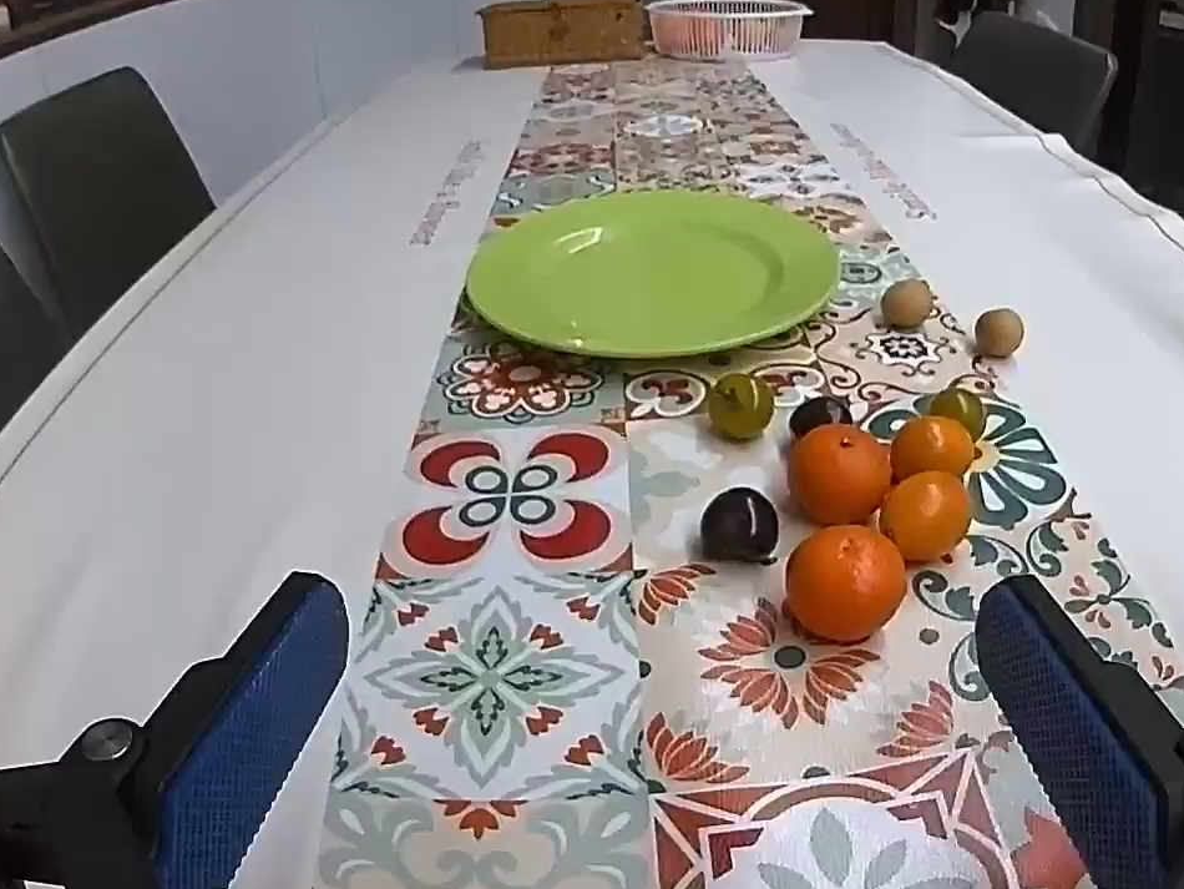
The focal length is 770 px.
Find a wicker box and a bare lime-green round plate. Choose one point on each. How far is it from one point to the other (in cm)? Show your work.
Wicker box: at (529, 30), depth ≈ 110.8 cm
Bare lime-green round plate: at (632, 272), depth ≈ 47.0 cm
Offset in the image plane ≈ 50.0 cm
Depth offset = 110.8 − 47.0 = 63.8 cm
Total distance = √(offset in the image plane² + depth offset²) = √(50.0² + 63.8²) = 81.1 cm
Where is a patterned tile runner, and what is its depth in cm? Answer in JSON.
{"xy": [659, 863], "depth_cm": 17.8}
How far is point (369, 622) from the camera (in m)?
0.253
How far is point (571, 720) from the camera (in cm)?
22.1
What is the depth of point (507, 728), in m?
0.218
